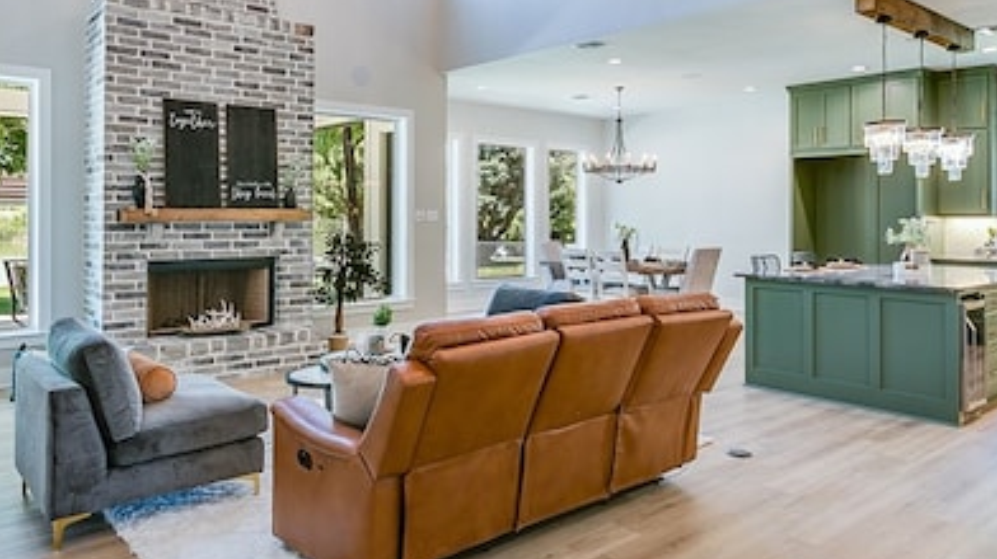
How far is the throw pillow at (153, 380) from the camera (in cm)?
381.8
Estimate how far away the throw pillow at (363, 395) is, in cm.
307.2
